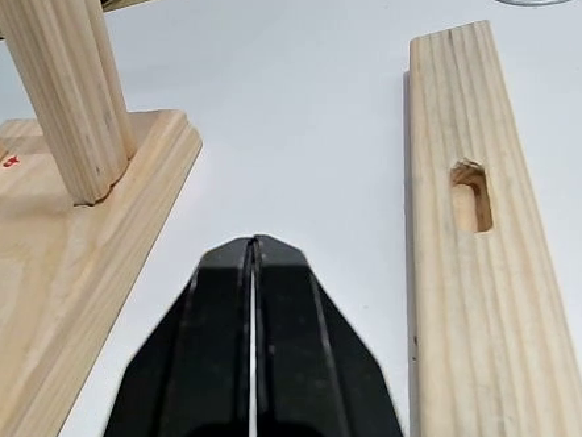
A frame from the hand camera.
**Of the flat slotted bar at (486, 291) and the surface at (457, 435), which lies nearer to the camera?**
The surface at (457, 435)

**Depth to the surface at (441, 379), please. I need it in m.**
Around 0.107 metres

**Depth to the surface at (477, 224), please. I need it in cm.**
Around 14.3 centimetres

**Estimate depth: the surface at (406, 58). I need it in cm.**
Around 23.2 centimetres

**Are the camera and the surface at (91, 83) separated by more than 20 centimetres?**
No

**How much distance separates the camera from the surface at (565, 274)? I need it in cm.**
Around 13.8 centimetres

